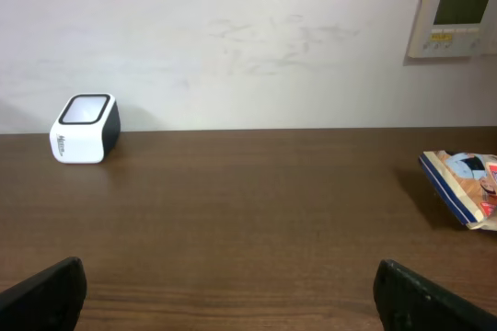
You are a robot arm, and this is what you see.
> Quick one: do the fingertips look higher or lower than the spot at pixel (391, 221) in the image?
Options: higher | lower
lower
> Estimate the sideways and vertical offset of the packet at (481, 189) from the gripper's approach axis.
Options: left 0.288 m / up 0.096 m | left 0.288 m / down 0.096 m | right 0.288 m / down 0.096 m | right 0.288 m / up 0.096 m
right 0.288 m / down 0.096 m
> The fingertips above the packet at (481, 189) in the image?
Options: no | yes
no
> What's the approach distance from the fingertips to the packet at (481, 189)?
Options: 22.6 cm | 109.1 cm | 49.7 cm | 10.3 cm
22.6 cm
